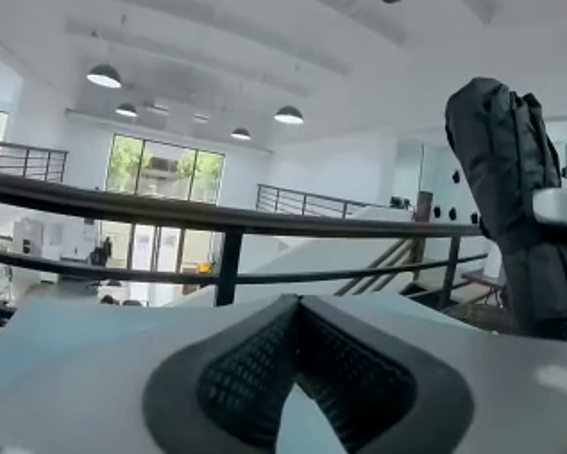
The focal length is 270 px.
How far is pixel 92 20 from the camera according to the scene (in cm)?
325.2

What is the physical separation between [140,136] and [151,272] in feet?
19.87

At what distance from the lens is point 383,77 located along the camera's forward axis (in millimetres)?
4172

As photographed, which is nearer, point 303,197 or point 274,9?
point 274,9

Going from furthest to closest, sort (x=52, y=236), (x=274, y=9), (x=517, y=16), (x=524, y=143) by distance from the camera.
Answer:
(x=52, y=236), (x=274, y=9), (x=517, y=16), (x=524, y=143)

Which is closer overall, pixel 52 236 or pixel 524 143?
pixel 524 143

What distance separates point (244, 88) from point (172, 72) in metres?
1.62

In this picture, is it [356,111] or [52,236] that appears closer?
[356,111]

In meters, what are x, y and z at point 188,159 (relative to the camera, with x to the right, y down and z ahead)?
(-2.215, -1.501, 5.930)

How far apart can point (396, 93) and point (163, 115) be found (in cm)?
507.0

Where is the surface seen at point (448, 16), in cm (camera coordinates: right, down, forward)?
(221.6, -267.1, 251.1)

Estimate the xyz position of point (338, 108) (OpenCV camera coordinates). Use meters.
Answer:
(1.137, -2.388, 5.023)

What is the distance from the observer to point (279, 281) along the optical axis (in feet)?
3.23

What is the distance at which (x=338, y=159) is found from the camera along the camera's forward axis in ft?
16.49

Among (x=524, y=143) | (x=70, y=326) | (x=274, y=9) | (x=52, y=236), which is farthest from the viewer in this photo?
(x=52, y=236)

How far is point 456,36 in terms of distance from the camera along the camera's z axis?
2885 mm

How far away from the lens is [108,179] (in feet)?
18.36

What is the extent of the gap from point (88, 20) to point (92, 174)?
3385 millimetres

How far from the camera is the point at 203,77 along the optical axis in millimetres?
5134

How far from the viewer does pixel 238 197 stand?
5.96 m

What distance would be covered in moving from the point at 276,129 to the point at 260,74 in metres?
1.59

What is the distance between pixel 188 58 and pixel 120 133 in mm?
2556

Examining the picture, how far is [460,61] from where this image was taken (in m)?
2.98
